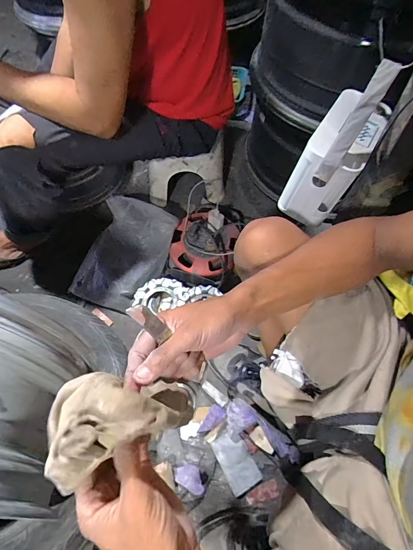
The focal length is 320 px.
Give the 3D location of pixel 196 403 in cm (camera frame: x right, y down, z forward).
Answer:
(-2.5, 30.3, 76.2)

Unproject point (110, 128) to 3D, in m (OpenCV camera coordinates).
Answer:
(-0.175, -0.267, 0.589)

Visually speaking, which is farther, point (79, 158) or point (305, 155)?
point (79, 158)

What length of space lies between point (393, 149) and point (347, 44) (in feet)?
0.851

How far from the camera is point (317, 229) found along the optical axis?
0.635 metres

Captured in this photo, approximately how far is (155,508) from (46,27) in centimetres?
139.2

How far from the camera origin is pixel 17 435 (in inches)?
15.79

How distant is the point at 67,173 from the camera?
0.644 metres

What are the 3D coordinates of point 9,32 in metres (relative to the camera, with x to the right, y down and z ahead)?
(-0.803, -0.992, 1.319)

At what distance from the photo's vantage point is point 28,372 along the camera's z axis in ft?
1.365

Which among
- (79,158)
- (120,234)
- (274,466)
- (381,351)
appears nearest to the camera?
(381,351)

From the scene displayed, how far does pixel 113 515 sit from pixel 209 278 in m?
0.628

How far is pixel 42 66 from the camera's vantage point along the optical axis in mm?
1229

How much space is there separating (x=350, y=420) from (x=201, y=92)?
0.651 metres

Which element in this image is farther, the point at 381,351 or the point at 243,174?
the point at 243,174

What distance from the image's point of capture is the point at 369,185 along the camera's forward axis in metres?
0.579

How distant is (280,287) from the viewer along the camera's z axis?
0.377 meters

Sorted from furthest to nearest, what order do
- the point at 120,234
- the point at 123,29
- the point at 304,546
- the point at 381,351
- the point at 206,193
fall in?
the point at 206,193, the point at 120,234, the point at 123,29, the point at 381,351, the point at 304,546

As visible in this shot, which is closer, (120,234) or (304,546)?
(304,546)

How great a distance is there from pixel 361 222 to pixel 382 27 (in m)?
0.402

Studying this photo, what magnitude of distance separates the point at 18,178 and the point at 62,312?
10.99 inches

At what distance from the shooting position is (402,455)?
34.1 centimetres

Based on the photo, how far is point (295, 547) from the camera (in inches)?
15.14
